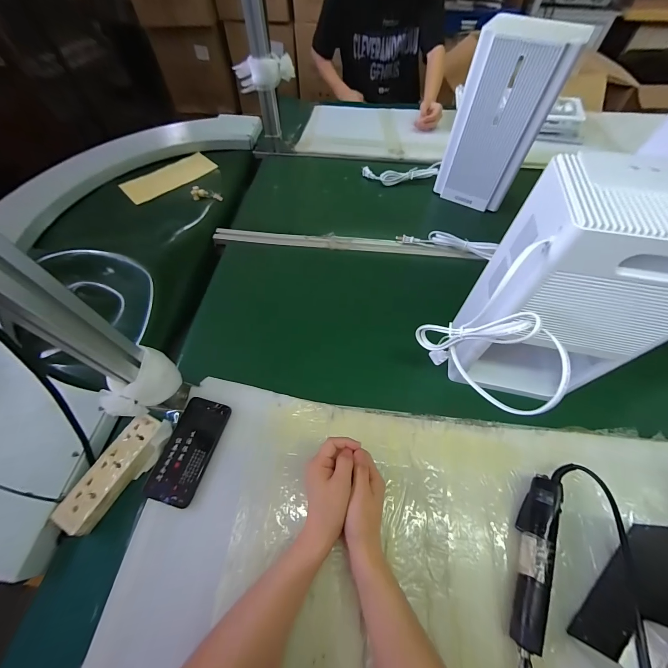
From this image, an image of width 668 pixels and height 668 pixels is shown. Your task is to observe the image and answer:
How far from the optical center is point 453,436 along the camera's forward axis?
0.477 metres

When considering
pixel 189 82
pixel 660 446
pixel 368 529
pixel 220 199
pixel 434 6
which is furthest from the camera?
pixel 189 82

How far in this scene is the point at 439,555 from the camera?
0.400 m

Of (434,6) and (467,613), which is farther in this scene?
(434,6)

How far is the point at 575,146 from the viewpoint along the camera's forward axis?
0.990 m

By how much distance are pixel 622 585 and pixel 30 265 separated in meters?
0.716

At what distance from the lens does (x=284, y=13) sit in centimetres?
145.8

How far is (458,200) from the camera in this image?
32.97 inches

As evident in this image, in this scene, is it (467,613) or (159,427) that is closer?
(467,613)

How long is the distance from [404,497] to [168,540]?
350mm

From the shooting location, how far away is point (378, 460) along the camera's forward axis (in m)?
0.461

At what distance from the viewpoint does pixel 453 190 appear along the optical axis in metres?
0.827

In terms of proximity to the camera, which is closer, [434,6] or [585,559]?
[585,559]

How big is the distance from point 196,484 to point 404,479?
1.055 feet

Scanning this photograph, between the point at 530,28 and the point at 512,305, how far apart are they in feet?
2.038

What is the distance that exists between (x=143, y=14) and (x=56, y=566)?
86.38 inches

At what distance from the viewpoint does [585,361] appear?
0.445 m

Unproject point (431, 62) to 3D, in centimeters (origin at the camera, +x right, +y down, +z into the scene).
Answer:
(38.3, -106.4, 112.3)

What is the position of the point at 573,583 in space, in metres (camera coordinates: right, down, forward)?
(0.318, 0.333, 0.382)

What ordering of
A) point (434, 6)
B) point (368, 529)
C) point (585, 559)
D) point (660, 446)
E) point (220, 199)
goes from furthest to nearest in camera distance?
point (434, 6) → point (220, 199) → point (660, 446) → point (585, 559) → point (368, 529)

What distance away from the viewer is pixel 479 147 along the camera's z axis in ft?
2.357

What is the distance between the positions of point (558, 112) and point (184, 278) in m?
1.330

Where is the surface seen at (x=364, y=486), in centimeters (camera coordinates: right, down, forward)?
(3.9, 19.9, 37.4)
